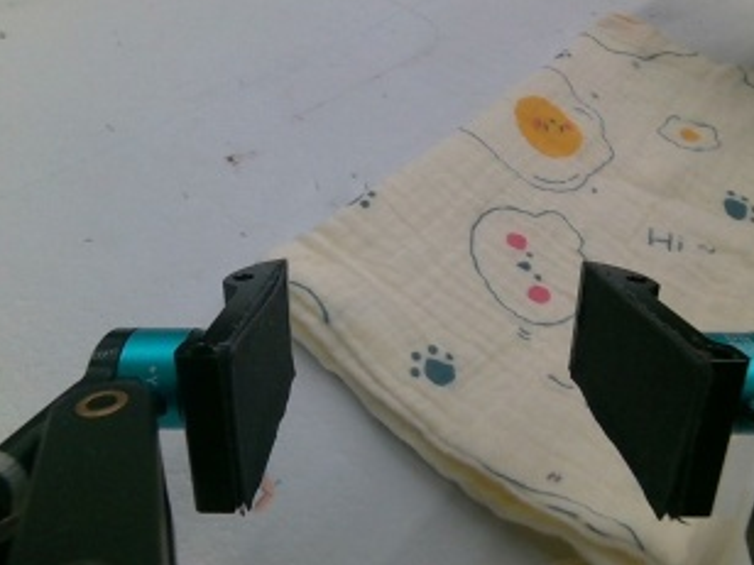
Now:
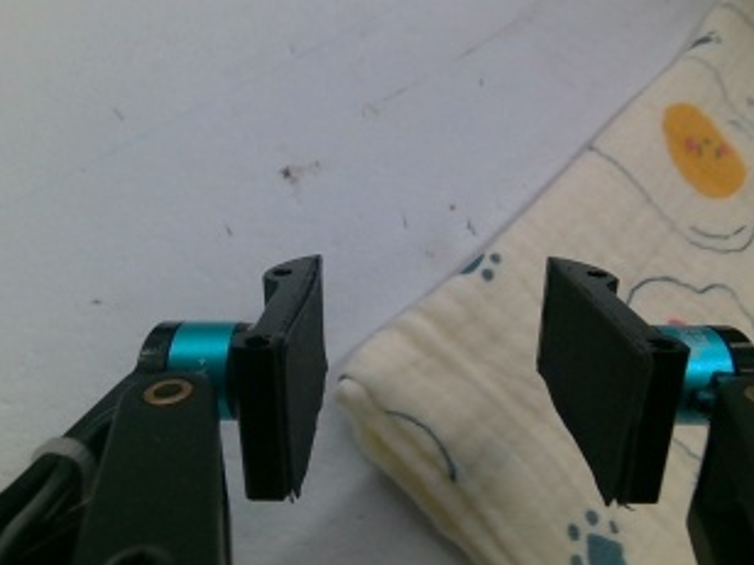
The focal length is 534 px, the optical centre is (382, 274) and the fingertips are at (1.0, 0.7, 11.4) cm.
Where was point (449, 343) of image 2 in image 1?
[334, 247]
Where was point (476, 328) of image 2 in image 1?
[354, 237]
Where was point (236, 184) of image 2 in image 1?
[193, 167]
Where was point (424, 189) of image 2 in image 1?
[334, 165]
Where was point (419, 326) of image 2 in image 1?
[314, 238]
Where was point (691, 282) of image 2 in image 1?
[529, 210]
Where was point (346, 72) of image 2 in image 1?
[280, 94]
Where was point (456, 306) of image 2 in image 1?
[340, 224]
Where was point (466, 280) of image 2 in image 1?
[350, 209]
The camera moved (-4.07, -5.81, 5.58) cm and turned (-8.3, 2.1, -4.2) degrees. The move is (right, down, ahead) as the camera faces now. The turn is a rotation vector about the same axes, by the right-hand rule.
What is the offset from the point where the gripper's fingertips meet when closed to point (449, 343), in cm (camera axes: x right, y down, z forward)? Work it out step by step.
In image 1: (334, 247)
Lens distortion: small
With the camera's turn undone = (334, 247) rotated by (8.3, -2.1, 4.2) degrees = (318, 164)
Shift in y = 164 − 343 = -179 px
Pixels from centre = 164 − 274 = -110 px
Depth = (focal length × move down − pixels from centre × move ahead) ÷ shift = (534 × (-5.81) − (-110) × 5.58) ÷ (-179) = (-3102.54 − (-613.8)) ÷ (-179) = -2488.74 ÷ (-179) = 13.9 cm
Right of the camera = (x − centre x) × depth ÷ focal length = (449 − 382) × 13.9 ÷ 534 = 1.7 cm
Down from the camera = (y − centre y) × depth ÷ focal length = (343 − 274) × 13.9 ÷ 534 = 1.8 cm
From the fingertips = (right, down, depth) − fingertips = (1.7, 1.8, 13.9) − (1.0, 0.7, 11.4) = (0.7, 1.1, 2.5) cm
Would closing now pinch that exact spot? no
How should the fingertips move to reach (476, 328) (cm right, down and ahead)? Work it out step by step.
In image 1: (354, 237)
Lens distortion: small
With the camera's turn undone = (354, 237) rotated by (8.3, -2.1, 4.2) degrees = (339, 155)
Shift in y = 155 − 328 = -173 px
Pixels from centre = 155 − 274 = -119 px
Depth = (focal length × move down − pixels from centre × move ahead) ÷ shift = (534 × (-5.81) − (-119) × 5.58) ÷ (-173) = (-3102.54 − (-664.02)) ÷ (-173) = -2438.52 ÷ (-173) = 14.1 cm
Right of the camera = (x − centre x) × depth ÷ focal length = (476 − 382) × 14.1 ÷ 534 = 2.5 cm
Down from the camera = (y − centre y) × depth ÷ focal length = (328 − 274) × 14.1 ÷ 534 = 1.4 cm
From the fingertips = (right, down, depth) − fingertips = (2.5, 1.4, 14.1) − (1.0, 0.7, 11.4) = (1.5, 0.7, 2.7) cm
Would closing now pinch that exact spot? no
